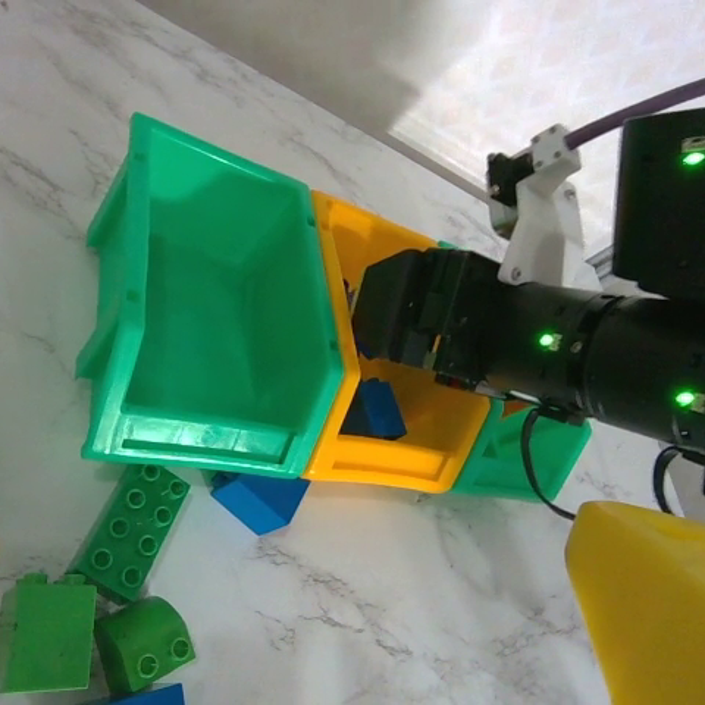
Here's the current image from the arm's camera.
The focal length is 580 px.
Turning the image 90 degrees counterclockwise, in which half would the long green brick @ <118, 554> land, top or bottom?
Bottom
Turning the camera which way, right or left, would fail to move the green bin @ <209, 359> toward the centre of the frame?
Right
